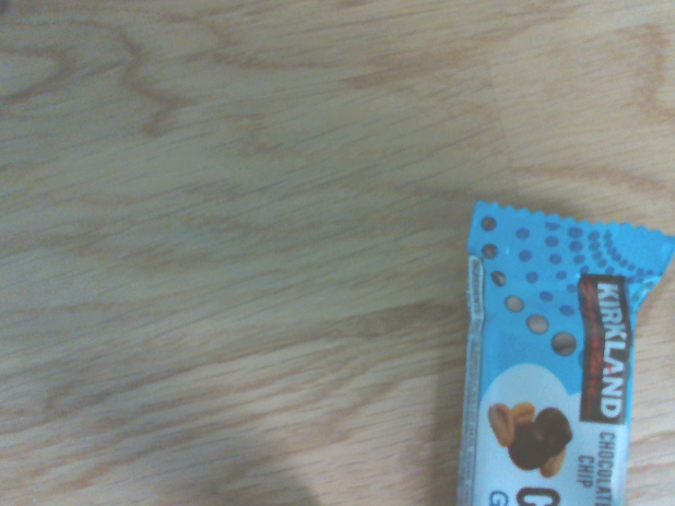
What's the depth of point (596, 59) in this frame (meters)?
0.141 m
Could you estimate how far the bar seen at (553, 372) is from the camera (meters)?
0.124 m
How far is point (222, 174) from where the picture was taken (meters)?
0.141 m
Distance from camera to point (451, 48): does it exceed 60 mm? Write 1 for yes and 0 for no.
1
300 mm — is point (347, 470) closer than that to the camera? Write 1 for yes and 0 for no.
1
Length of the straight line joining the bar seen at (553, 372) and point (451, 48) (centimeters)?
7.0 cm
